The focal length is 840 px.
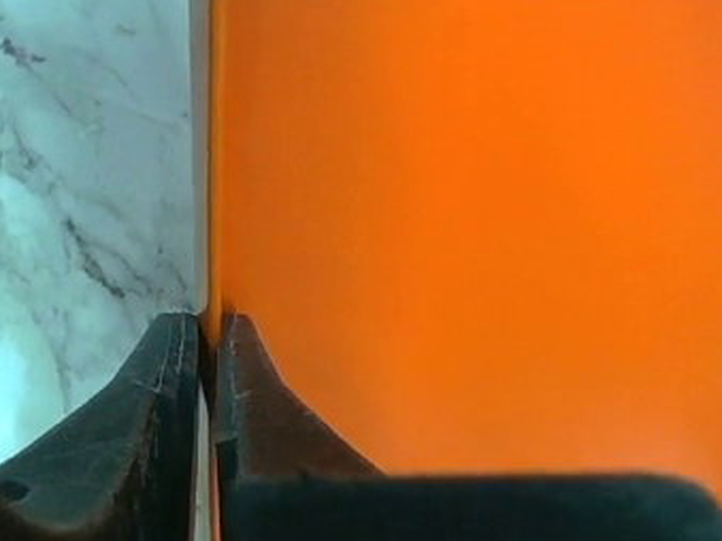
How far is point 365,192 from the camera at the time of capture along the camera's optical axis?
168 millimetres

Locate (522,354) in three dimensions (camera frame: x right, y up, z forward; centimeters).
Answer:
(3.8, -2.0, 21.1)

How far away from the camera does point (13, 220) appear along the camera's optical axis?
0.817 feet

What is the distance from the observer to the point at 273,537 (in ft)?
0.107

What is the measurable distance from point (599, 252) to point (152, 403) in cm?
13.3

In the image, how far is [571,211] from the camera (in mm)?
192

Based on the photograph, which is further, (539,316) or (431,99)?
(539,316)

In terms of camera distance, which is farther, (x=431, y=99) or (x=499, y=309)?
(x=499, y=309)

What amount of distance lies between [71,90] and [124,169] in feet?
0.099

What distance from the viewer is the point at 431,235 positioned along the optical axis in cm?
18.0

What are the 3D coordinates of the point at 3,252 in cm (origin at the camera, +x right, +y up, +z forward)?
(-11.2, 0.5, 24.8)

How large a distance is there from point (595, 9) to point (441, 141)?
39 mm

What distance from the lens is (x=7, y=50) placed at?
24.8cm

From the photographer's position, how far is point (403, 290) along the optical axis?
0.185 meters

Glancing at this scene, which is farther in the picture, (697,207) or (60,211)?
(60,211)

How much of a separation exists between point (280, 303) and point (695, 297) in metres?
0.111

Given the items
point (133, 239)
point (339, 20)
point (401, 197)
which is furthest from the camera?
point (133, 239)

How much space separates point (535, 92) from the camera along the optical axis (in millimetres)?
172

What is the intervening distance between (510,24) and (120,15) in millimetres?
147

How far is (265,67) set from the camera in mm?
147

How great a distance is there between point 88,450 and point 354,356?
0.359 feet

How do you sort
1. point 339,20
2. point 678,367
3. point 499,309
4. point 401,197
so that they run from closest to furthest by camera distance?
point 339,20 < point 401,197 < point 499,309 < point 678,367

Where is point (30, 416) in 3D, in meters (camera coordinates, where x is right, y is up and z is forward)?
(-0.103, -0.046, 0.251)
